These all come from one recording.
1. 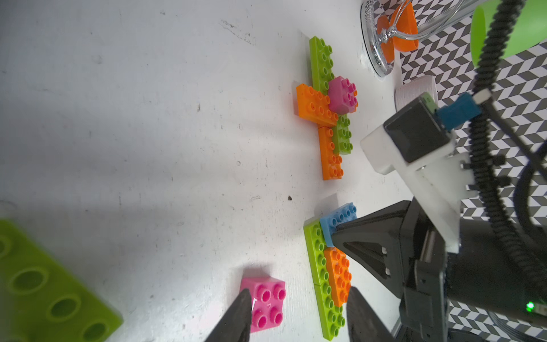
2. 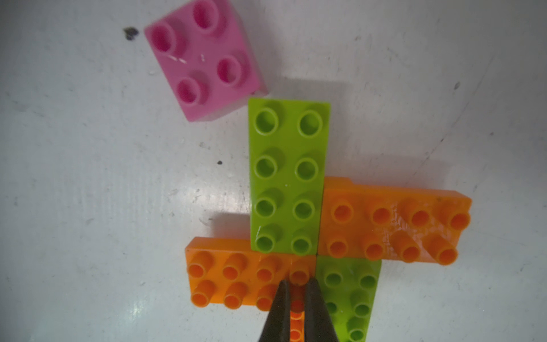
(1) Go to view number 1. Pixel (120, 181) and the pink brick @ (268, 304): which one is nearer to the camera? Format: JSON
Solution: {"estimate": "pixel (120, 181)"}
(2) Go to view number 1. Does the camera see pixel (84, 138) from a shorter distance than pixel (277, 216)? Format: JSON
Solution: {"estimate": true}
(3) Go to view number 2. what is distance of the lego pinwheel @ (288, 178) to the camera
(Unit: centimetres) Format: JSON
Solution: {"estimate_cm": 8.2}
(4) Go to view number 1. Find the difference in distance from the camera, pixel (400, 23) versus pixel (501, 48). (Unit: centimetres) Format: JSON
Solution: {"estimate_cm": 35.7}
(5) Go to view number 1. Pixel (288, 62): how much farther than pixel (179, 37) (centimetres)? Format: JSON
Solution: {"estimate_cm": 8.4}
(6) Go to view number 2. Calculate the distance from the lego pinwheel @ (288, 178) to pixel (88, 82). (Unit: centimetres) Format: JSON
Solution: {"estimate_cm": 10.5}
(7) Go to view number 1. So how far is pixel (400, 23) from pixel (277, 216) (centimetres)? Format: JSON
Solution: {"estimate_cm": 54.4}
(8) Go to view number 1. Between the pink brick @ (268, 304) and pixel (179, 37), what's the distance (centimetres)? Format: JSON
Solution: {"estimate_cm": 19.6}
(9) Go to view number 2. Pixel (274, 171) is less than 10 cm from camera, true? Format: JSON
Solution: {"estimate": true}
